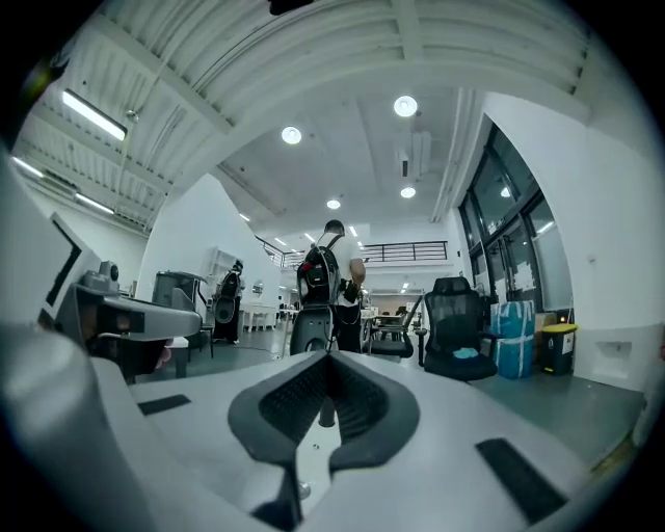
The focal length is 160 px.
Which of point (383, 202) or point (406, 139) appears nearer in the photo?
point (406, 139)

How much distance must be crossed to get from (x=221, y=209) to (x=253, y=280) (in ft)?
6.637

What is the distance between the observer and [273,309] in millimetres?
4755

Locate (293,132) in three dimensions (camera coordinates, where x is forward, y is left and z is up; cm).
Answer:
(305.0, 94.8, 340.6)

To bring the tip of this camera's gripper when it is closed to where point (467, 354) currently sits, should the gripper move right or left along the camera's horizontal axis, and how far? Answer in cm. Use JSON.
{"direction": "right", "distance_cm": 99.9}

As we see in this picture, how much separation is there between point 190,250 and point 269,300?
111.70 inches

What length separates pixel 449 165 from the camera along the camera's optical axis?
326.0 cm

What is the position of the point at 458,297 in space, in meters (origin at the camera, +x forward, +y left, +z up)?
(1.206, -1.155, -0.237)

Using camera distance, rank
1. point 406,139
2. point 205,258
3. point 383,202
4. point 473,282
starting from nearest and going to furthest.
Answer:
point 205,258 < point 406,139 < point 473,282 < point 383,202

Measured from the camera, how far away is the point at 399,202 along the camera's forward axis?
5757 millimetres

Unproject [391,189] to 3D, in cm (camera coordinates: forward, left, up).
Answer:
(534.0, -221.5, 309.8)

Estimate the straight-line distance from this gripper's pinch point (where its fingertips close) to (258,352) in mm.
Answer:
2737

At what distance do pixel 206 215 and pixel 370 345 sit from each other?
3832 millimetres

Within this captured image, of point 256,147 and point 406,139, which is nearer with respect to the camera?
point 406,139

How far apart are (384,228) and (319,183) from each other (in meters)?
3.228

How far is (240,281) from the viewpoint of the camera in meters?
2.620

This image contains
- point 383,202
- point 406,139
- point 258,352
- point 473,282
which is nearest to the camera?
point 258,352

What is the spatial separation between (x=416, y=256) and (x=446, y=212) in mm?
2063

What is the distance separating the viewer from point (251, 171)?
4.890 meters

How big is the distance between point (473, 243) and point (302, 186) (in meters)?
6.252

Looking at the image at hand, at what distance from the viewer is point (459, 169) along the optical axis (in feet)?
10.706

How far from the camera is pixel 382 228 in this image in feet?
21.093

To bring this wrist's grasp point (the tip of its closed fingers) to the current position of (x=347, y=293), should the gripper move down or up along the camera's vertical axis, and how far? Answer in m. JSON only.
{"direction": "down", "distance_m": 0.114}

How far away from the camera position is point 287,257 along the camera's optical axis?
314.15 inches

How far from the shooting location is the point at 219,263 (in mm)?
3030

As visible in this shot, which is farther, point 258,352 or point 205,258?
point 205,258

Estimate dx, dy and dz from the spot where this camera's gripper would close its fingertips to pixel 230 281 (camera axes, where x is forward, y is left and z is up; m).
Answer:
(2.386, 1.793, -0.111)
